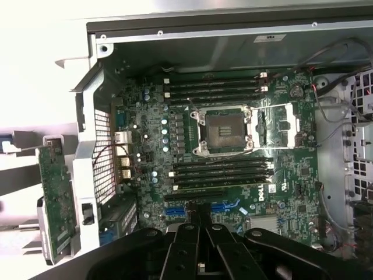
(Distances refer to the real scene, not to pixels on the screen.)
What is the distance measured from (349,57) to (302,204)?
22.5cm

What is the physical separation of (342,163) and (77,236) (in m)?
0.43

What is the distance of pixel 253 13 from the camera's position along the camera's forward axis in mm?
199

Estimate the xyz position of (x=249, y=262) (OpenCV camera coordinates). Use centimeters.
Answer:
(2.1, 4.0, 7.7)

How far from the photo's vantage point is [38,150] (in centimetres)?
28.2

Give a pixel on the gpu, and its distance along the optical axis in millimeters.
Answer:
(55,199), 304 millimeters

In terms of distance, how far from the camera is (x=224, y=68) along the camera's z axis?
0.34 meters

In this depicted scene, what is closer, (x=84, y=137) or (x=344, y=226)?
(x=84, y=137)

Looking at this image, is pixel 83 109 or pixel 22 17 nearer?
pixel 83 109

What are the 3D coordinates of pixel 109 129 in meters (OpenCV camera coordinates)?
(-0.103, -0.017, 0.307)

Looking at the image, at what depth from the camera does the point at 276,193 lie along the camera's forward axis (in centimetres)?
35.5

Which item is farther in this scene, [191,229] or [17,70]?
[17,70]

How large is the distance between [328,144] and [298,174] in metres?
0.08

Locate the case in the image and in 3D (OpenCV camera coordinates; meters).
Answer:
(233,44), at (0.053, -0.109, 0.251)

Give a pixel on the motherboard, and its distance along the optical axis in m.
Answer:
[279,193], 0.355 m

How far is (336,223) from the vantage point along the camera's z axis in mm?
356

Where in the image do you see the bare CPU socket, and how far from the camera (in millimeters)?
[225, 131], 349 millimeters

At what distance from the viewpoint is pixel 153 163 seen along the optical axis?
35.0 cm

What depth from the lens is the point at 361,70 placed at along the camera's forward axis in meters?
0.34

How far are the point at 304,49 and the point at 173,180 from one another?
242mm

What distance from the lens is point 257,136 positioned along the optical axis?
1.116 ft
